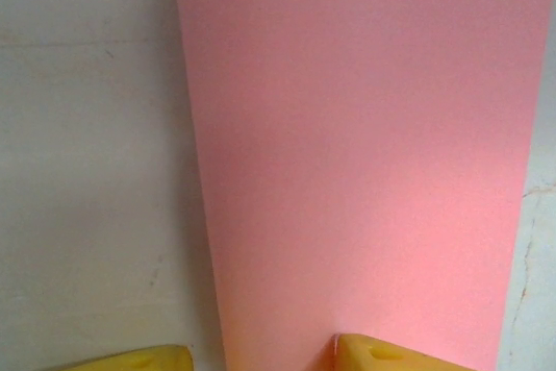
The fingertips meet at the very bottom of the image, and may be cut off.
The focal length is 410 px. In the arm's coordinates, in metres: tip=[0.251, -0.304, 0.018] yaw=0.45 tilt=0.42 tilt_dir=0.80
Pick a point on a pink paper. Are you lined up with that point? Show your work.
Pink paper: pixel (364, 83)
Spot straight below the gripper: (255, 355)
Error right in the image ~ 0.024 m
Error up in the image ~ 0.059 m
Image right, in the arm's axes = (cos(yaw), sin(yaw)) = (cos(0.45), sin(0.45)) = (0.900, 0.435)
Image up, in the arm's axes = (-sin(yaw), cos(yaw)) = (-0.435, 0.900)
Move = error right * image right + error up * image up = 0.024 * (0.900, 0.435) + 0.059 * (-0.435, 0.900) = (-0.004, 0.064) m
Target = tip + move = (0.251, -0.304) + (-0.004, 0.064) = (0.247, -0.240) m
Distance to move = sqrt((-0.004)**2 + 0.064**2) = 0.064 m
Lined up (within 0.02 m)? 0.064 >= 0.02, so no
